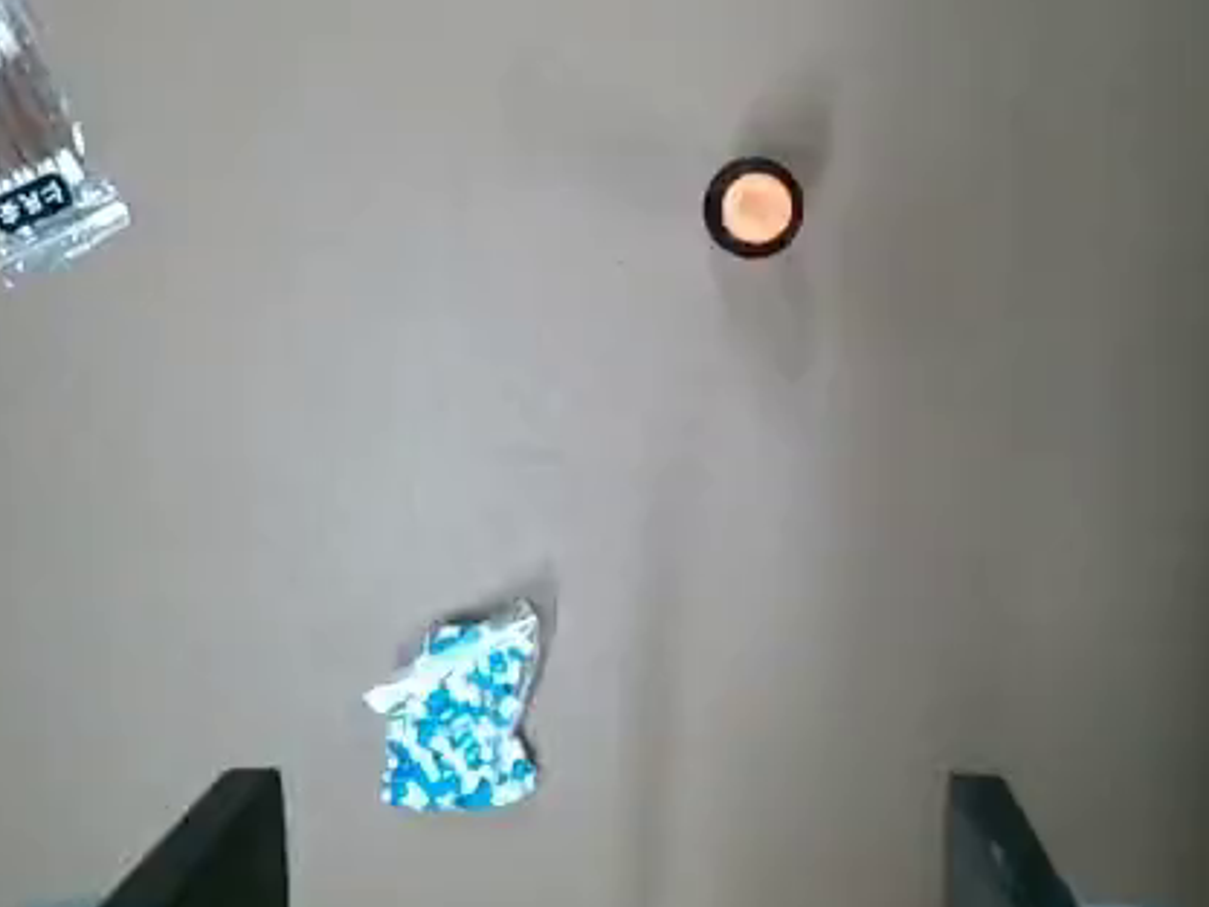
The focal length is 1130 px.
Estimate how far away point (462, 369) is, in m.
0.581
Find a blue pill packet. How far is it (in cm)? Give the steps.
Location: (453, 720)
Edge pixels: (456, 609), (456, 812)
Size in pixels = 812 - 609 = 203 px
Real size ≈ 11.0 cm
Distance from the camera = focal length × real size / size in pixels = 1130 × 11.0 / 203 = 61.2 cm
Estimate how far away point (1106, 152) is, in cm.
55.8
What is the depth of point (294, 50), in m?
0.554
